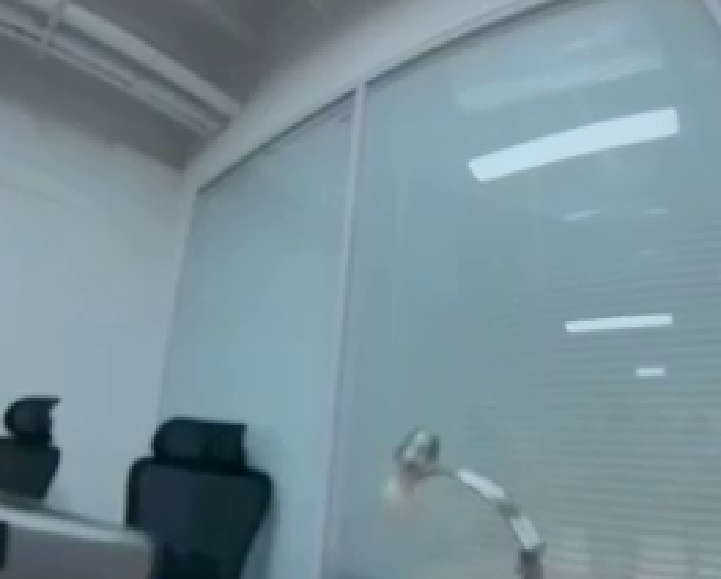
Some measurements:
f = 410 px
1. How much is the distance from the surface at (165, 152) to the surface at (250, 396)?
5.5 ft.
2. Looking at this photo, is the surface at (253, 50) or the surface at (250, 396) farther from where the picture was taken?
The surface at (253, 50).
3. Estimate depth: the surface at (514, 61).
3.7 ft.
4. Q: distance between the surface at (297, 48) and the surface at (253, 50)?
1.6 ft.
